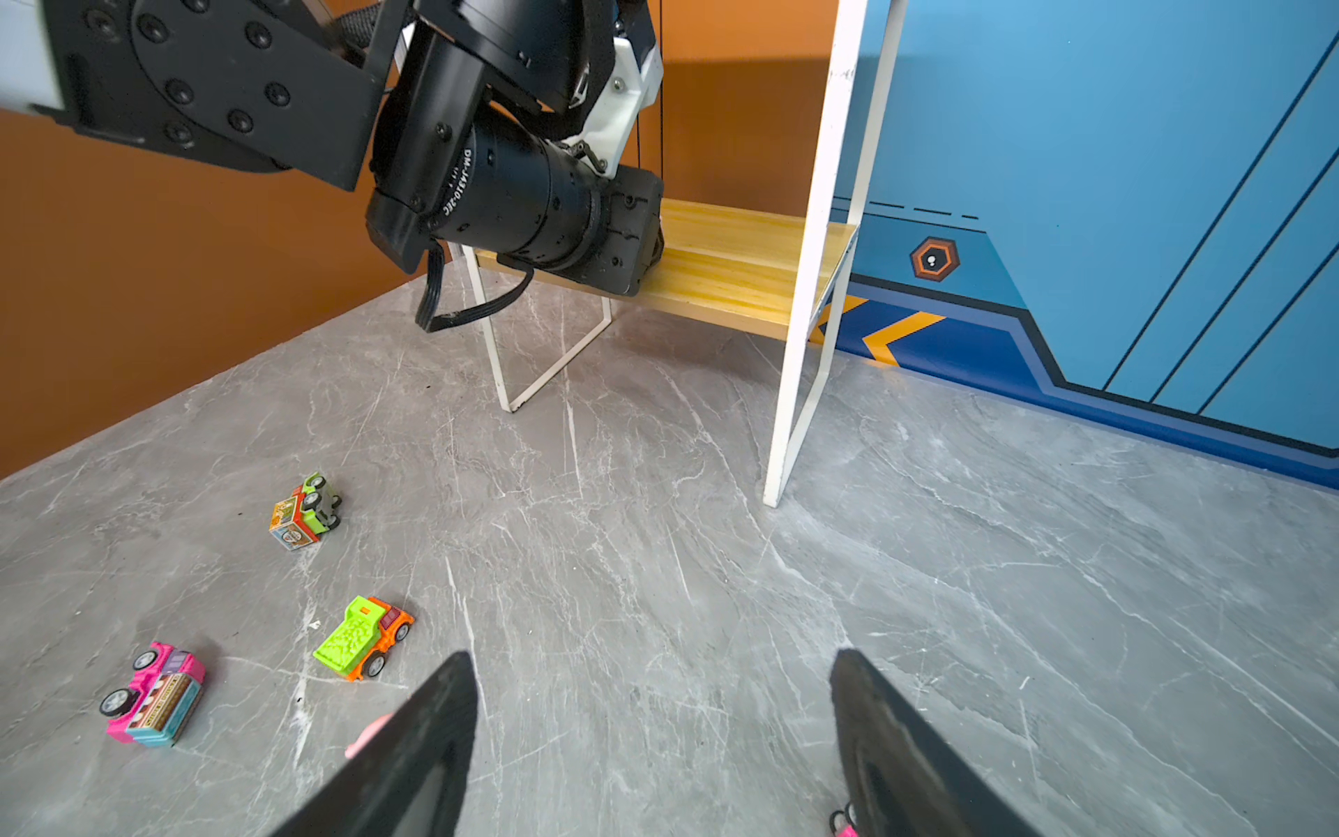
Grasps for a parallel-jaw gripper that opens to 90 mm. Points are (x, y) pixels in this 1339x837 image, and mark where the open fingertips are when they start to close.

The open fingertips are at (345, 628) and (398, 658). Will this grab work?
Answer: Yes

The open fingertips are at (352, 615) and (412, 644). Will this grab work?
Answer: Yes

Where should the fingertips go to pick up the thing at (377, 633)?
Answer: [[337, 728], [396, 584]]

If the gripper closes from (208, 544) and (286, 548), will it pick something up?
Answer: No

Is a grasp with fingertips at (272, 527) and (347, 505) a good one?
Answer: Yes

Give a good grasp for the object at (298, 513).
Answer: [[276, 564], [336, 476]]

